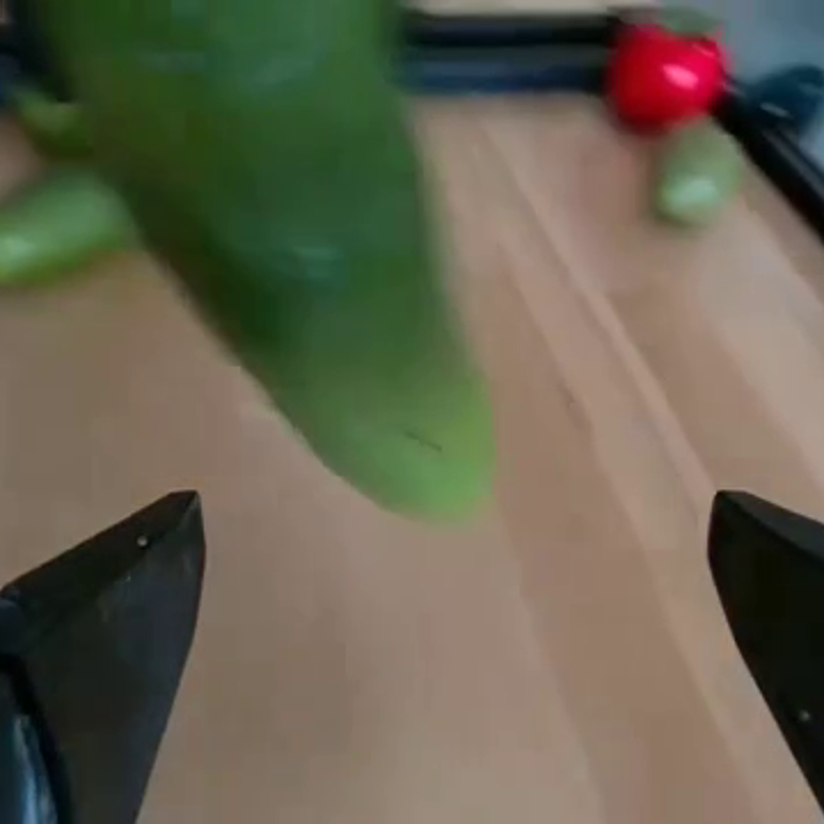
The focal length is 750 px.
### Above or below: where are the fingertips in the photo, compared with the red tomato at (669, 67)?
below

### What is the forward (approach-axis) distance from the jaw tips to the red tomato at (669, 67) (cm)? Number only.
39

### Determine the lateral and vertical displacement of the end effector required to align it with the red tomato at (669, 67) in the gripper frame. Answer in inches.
right: 6 and up: 4

